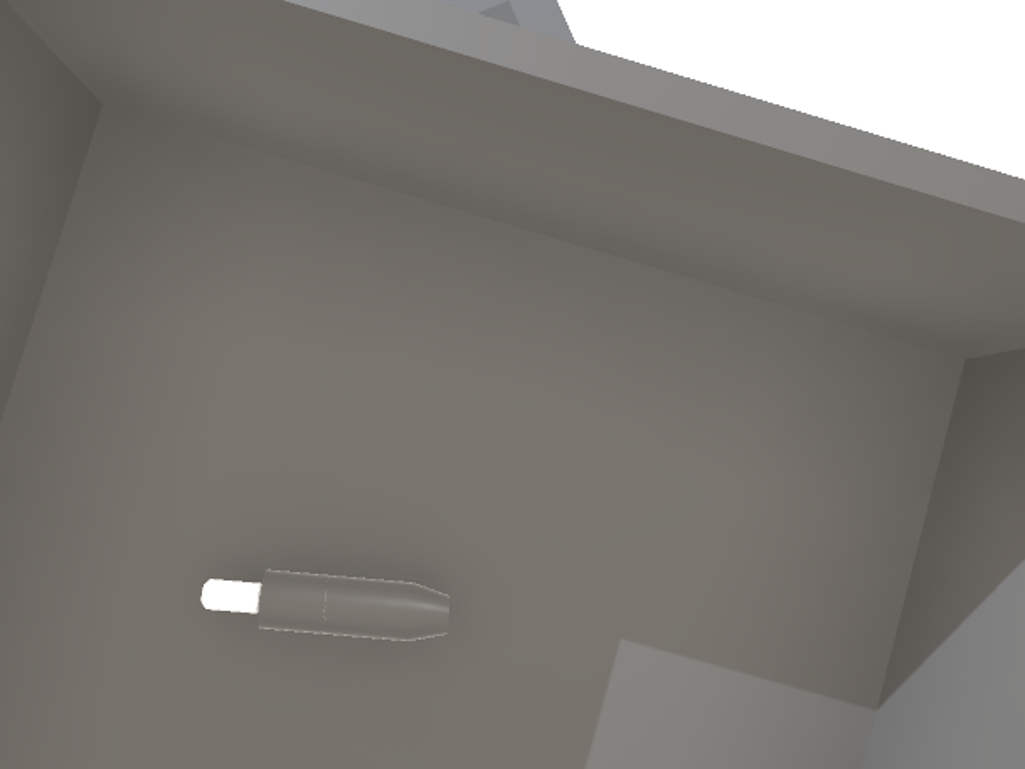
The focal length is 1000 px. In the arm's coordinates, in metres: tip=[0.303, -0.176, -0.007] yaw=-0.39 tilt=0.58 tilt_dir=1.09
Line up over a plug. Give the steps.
Plug: pixel (334, 604)
Spot straight below the gripper: (471, 670)
Error right in the image ≈ -0.025 m
Error up in the image ≈ 0.014 m
Image right, in the arm's axes = (cos(yaw), sin(yaw)) = (cos(-0.39), sin(-0.39)) = (0.925, -0.380)
Image up, in the arm's axes = (-sin(yaw), cos(yaw)) = (0.380, 0.925)
Move = error right × image right + error up × image up = -0.025 × (0.925, -0.380) + 0.014 × (0.380, 0.925) = (-0.018, 0.022) m
Target = tip + move = (0.303, -0.176) + (-0.018, 0.022) = (0.285, -0.154) m
Distance to move = √((-0.018)² + 0.022²) = 0.028 m
Lined up before the move (within 0.02 m)? 0.028 ≥ 0.02, so no
